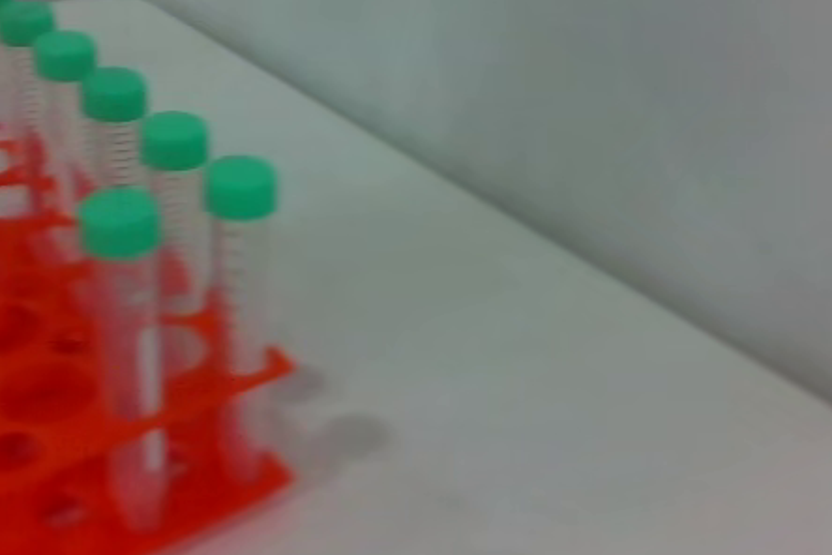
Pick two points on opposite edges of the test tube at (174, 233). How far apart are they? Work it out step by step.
Real size ~ 6.6 cm
Opposite edges: (174, 111), (174, 312)
Size in the image = 312 - 111 = 201 px
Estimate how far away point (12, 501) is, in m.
0.335
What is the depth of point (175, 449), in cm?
36.2
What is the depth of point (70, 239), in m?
0.409
